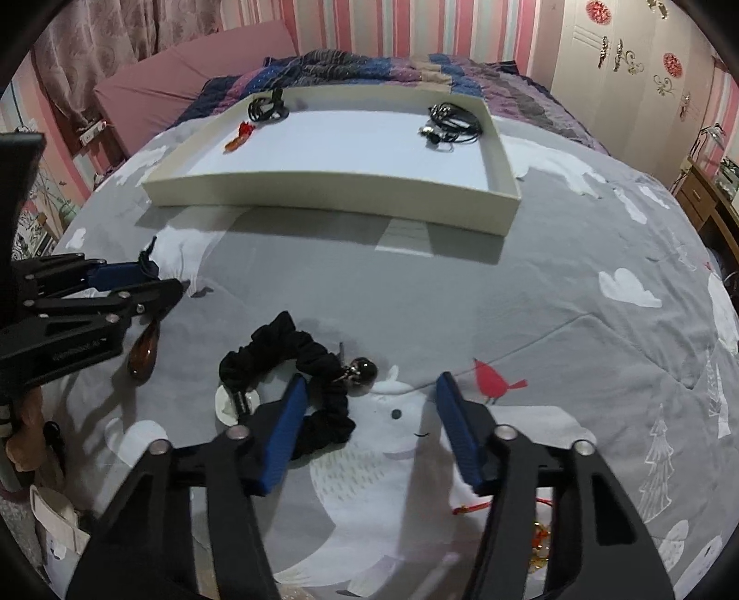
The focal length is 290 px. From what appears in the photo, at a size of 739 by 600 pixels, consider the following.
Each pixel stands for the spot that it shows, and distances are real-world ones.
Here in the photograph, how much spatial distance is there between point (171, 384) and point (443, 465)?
151 millimetres

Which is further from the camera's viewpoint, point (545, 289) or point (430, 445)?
point (545, 289)

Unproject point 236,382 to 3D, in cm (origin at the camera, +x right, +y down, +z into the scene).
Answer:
(-6.4, 3.8, 12.2)

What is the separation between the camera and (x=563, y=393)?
0.122m

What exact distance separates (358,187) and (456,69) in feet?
6.166

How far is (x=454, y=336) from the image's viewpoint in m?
0.144

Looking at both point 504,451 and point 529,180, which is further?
point 529,180

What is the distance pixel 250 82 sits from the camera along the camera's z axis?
3.528ft

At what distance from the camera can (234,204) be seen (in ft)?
0.680

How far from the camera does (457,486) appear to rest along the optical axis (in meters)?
0.103

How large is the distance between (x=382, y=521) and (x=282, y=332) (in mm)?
99

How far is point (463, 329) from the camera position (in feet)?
0.477

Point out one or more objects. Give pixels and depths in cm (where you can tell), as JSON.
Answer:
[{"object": "grey bedspread", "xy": [531, 295], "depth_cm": 15.6}, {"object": "black scrunchie", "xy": [295, 364]}]

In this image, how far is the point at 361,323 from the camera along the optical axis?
0.149 m

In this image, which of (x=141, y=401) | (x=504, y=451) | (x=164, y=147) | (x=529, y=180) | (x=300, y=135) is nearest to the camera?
(x=504, y=451)

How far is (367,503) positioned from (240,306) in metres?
0.127

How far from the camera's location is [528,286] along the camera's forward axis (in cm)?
16.0

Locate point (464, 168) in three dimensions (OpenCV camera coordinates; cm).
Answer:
(8.6, -12.3, 22.9)
